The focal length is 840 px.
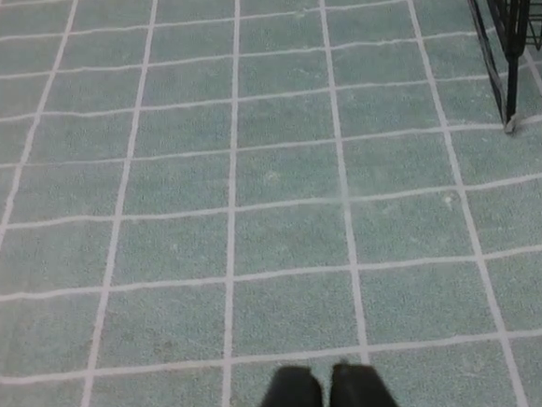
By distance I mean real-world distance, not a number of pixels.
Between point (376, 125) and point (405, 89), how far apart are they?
0.03 meters

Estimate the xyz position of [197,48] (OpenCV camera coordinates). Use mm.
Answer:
(-39, -82, 450)

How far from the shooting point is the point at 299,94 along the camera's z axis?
0.41 meters

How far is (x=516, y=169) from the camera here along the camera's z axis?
0.35 m

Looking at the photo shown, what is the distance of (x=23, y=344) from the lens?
304 millimetres

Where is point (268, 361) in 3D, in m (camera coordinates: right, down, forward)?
(-0.001, 0.054, 0.287)

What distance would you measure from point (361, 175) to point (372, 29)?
12.3 centimetres

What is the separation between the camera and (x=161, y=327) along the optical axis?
0.997 feet

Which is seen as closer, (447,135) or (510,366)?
(510,366)

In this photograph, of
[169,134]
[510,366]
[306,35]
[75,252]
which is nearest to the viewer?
[510,366]

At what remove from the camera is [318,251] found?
1.069 ft

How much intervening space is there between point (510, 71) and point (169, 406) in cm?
19.5

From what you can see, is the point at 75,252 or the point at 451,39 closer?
the point at 75,252

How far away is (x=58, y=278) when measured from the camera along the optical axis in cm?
32.8

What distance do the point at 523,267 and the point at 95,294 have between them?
0.16 metres

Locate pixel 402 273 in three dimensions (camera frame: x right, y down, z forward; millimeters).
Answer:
(49, 26, 312)

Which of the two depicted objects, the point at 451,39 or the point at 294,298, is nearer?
the point at 294,298

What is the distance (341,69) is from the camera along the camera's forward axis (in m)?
0.42

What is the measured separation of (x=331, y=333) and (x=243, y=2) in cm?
25.1

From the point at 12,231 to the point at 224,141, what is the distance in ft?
0.33

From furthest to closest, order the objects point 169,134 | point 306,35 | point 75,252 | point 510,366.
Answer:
point 306,35, point 169,134, point 75,252, point 510,366

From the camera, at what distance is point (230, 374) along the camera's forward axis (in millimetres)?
285

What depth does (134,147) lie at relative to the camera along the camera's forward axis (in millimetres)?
389
